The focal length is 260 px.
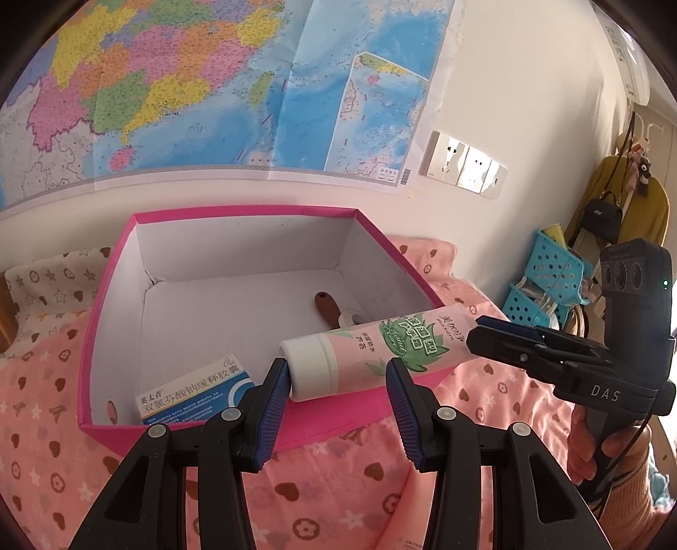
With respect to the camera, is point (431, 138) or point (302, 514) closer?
point (302, 514)

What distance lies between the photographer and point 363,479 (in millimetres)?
190

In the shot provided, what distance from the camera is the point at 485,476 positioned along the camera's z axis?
0.197m

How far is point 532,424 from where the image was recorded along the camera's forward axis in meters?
0.256

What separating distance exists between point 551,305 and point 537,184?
397mm

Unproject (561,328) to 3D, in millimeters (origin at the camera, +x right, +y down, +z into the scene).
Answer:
(930, 127, 796)

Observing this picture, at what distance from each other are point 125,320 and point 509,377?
0.495 m

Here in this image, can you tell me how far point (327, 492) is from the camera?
0.571 feet

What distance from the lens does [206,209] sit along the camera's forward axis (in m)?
0.257

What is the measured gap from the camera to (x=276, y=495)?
0.162m

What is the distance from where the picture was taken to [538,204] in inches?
23.00

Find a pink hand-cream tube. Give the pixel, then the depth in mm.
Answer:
(372, 349), 129 mm

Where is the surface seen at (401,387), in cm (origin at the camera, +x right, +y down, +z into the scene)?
(2.4, 3.5, 9.5)

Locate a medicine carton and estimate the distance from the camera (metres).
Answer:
(195,394), 0.183 metres

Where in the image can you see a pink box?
(110, 296)

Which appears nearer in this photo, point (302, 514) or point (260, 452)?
point (260, 452)

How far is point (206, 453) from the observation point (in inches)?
2.20

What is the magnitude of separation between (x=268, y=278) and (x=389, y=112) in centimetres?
29.8

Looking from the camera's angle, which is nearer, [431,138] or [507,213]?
[431,138]

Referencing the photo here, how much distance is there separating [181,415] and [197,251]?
0.200 meters
